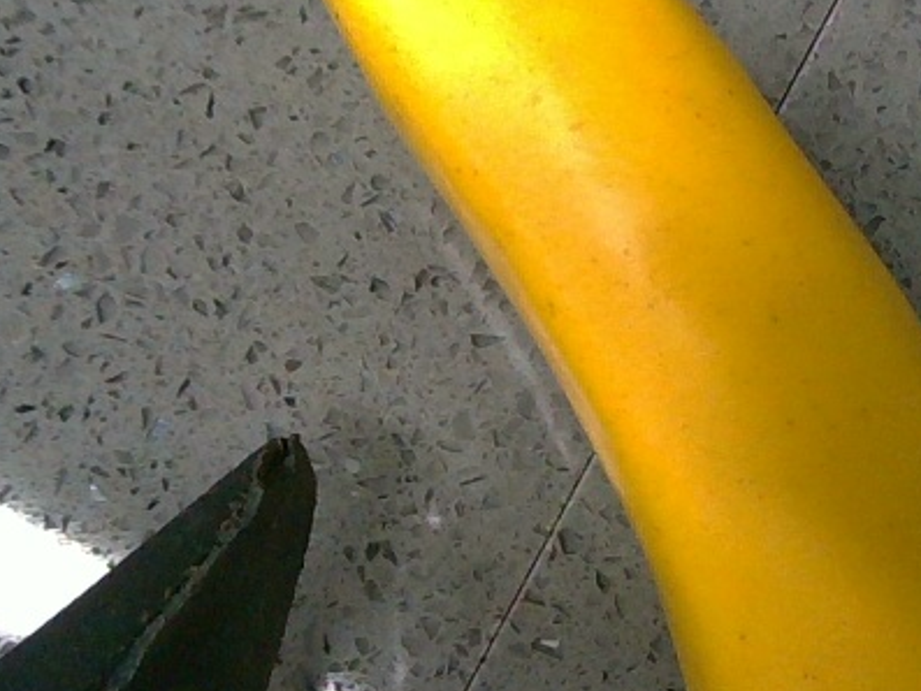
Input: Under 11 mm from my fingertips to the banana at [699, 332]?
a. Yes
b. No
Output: b
